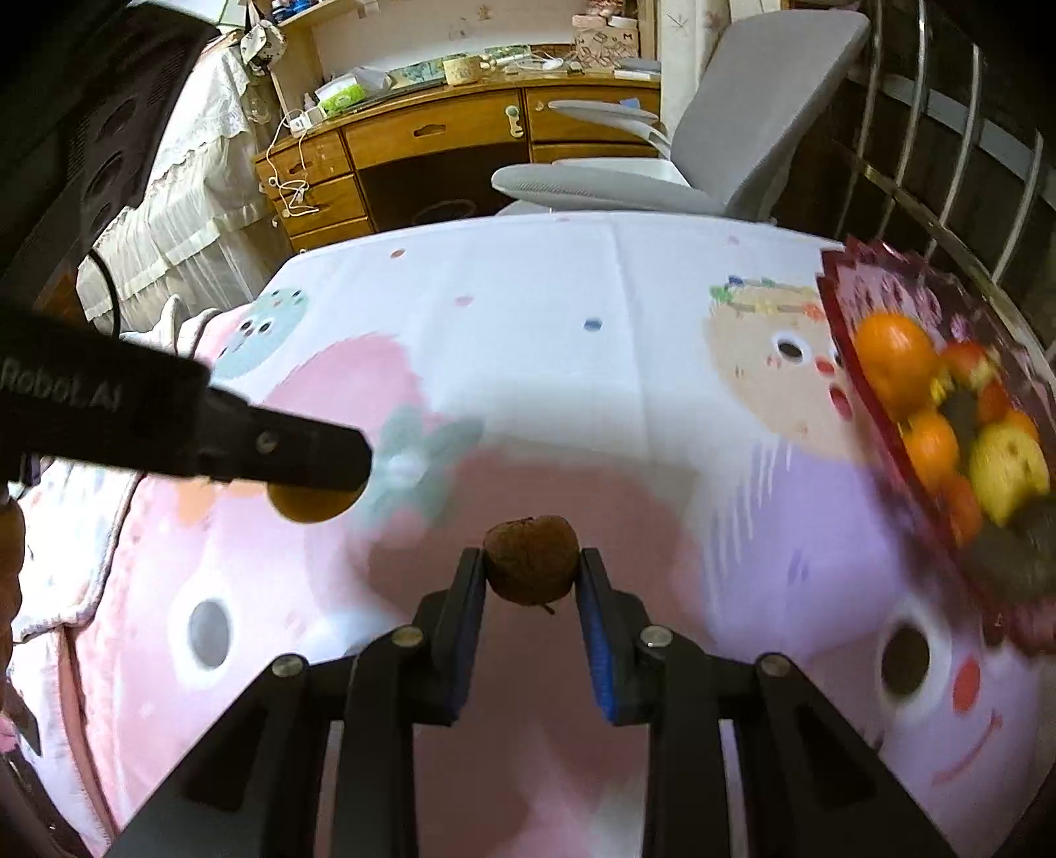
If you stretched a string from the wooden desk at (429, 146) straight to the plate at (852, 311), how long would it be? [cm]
105.9
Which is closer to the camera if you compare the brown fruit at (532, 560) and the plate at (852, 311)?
brown fruit
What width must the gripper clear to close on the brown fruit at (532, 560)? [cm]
2.8
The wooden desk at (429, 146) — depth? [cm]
79.6
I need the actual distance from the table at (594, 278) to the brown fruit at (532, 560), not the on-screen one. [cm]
21.7
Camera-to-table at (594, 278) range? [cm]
25.9
